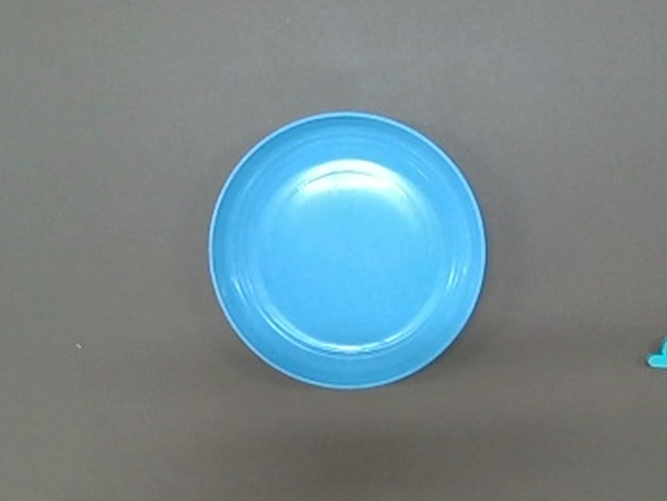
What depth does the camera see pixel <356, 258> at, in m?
0.542 metres from the camera.
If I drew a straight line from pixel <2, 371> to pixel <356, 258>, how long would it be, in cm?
I get 29.2 centimetres.
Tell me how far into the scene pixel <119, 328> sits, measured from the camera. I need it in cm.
Looks like 56.9 centimetres.
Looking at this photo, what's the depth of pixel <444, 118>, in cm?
It's about 53.4 centimetres away.
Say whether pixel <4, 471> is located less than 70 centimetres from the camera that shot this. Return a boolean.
true
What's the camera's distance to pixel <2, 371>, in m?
About 0.580 metres.
